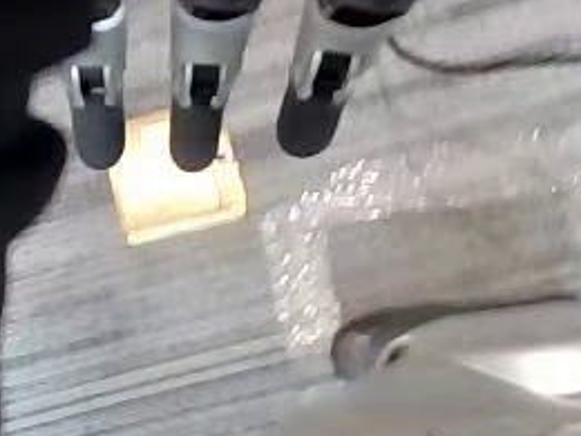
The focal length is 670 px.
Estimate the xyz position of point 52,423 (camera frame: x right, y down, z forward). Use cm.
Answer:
(-21.6, 18.9, 58.2)

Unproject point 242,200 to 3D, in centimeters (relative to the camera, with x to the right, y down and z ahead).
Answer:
(-4.5, -1.6, 61.8)

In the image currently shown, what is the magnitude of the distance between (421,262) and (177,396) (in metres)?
0.243

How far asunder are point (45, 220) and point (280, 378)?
0.864 feet

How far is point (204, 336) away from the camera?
1.967 ft

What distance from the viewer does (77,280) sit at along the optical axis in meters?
0.605

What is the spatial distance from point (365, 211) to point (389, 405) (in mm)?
380

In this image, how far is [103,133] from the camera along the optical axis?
0.597ft

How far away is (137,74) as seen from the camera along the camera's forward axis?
0.643 metres

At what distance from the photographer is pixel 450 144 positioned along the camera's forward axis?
2.069 feet

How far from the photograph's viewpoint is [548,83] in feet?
2.100

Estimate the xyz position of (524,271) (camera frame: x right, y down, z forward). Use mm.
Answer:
(191, 46, 616)

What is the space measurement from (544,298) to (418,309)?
3.96 inches

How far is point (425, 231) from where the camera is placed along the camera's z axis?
24.37 inches

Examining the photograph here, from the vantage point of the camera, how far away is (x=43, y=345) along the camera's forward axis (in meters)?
0.594

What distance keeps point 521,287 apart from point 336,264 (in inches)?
6.00

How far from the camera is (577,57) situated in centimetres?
64.3
